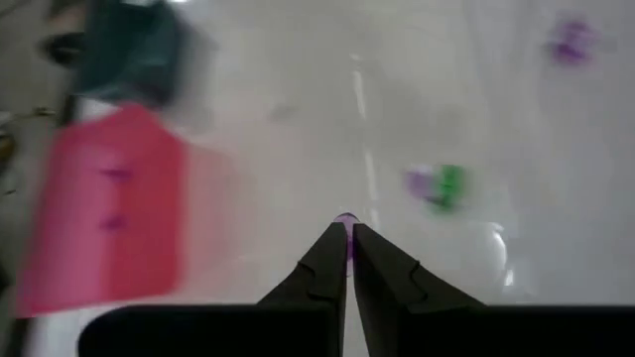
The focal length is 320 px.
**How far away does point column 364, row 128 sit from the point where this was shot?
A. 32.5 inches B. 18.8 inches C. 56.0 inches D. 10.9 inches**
D. 10.9 inches

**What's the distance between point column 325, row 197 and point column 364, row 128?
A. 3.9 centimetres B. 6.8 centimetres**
B. 6.8 centimetres

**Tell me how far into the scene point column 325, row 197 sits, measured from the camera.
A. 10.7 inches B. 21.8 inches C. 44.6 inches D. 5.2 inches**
A. 10.7 inches

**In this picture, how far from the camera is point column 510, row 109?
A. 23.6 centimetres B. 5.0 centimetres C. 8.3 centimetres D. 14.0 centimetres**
A. 23.6 centimetres

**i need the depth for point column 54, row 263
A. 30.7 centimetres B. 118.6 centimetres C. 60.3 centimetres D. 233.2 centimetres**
A. 30.7 centimetres

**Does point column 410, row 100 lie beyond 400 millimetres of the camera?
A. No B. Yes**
A. No

